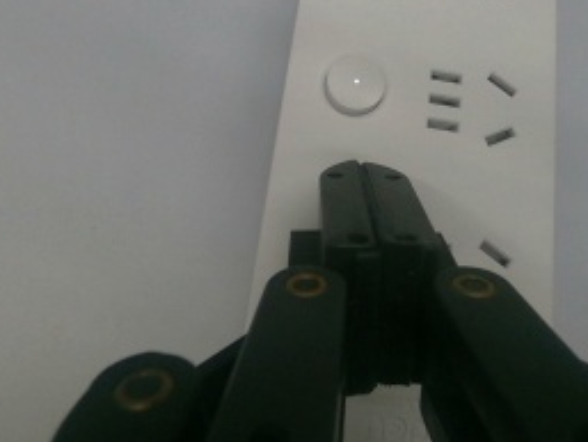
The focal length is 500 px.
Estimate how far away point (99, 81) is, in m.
0.15
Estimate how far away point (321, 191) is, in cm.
8.9
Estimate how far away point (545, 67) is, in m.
0.13
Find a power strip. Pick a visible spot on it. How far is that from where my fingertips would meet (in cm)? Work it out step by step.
Where the fingertips would meet: pixel (342, 202), depth ≈ 11.2 cm
Power strip: pixel (461, 26), depth ≈ 13.4 cm
Ahead = object depth - fingertip depth = 13.4 - 11.2 = 2.2 cm
Right of the fingertips ≈ 3.4 cm
Down from the fingertips ≈ -4.6 cm
Total distance = √(ahead² + right² + down²) = √(2.2² + 3.4² + (-4.6)²) = 6.1 cm
